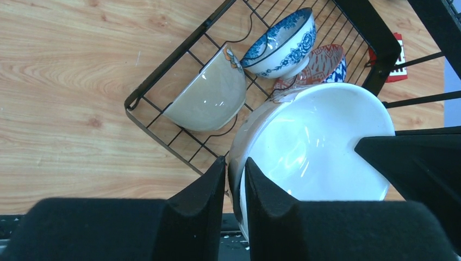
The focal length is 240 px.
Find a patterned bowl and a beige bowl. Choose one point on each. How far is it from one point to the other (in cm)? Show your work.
Patterned bowl: at (275, 58), depth ≈ 28.9 cm
Beige bowl: at (209, 103), depth ≈ 25.2 cm
Difference across the image ≈ 9.8 cm
Depth difference = 28.9 − 25.2 = 3.7 cm
Straight-line distance = √(difference across the image² + depth difference²) = √(9.8² + 3.7²) = 10.5 cm
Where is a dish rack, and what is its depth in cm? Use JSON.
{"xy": [344, 17], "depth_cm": 44.7}
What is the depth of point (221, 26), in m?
0.368
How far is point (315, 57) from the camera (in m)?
0.365
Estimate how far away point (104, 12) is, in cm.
31.1
